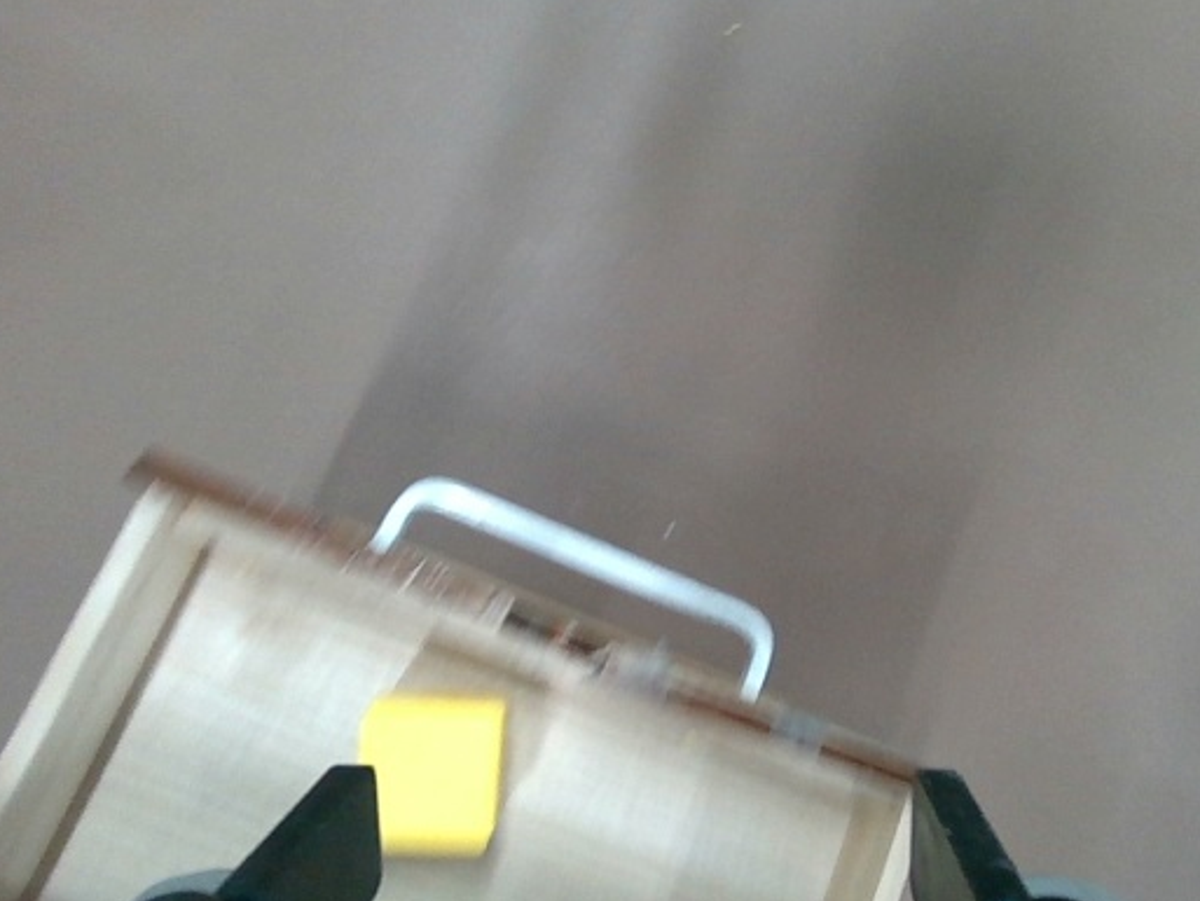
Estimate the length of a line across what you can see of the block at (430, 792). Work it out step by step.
True size ≈ 6.3 cm
Edge pixels: (427, 856), (435, 693)
Apparent size = √((435 − 427)² + (856 − 693)²) = 163 px
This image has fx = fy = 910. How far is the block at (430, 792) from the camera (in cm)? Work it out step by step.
Distance from the camera = focal length × true size ÷ apparent size = 910 × 6.3 ÷ 163 = 35.2 cm
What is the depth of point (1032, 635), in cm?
55.3
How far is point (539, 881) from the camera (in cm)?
37.4
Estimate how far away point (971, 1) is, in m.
0.598
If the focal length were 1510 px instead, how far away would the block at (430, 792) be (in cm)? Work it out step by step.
Distance from the camera = focal length × true size ÷ apparent size = 1510 × 6.3 ÷ 163 = 58.4 cm
